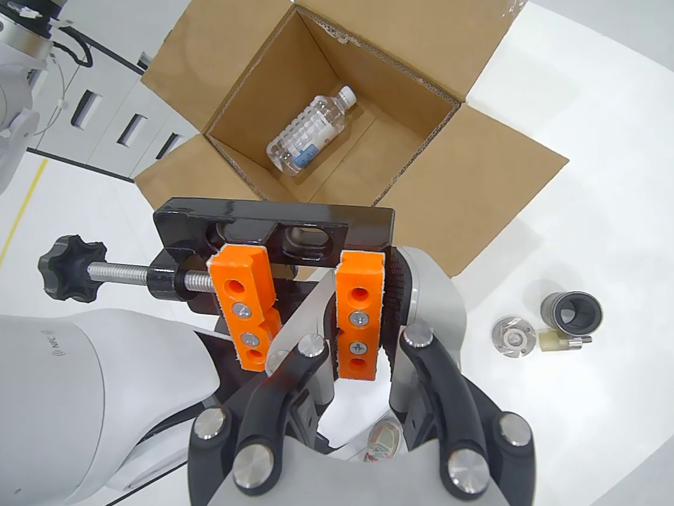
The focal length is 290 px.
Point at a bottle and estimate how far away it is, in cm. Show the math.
Pixel: (312, 128)
Opposite edges: (276, 166), (352, 90)
Size in pixels = √((352 - 276)² + (166 - 90)²) = 107 px
Actual size ≈ 19.3 cm
Depth = focal length · actual size / size in pixels = 290 · 19.3 / 107 = 52.3 cm
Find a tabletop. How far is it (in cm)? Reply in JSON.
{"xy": [613, 176], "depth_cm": 38.0}
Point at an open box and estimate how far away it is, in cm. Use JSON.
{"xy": [477, 176], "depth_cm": 28.1}
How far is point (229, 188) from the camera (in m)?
0.382
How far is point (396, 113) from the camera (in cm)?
46.2
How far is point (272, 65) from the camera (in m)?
0.436
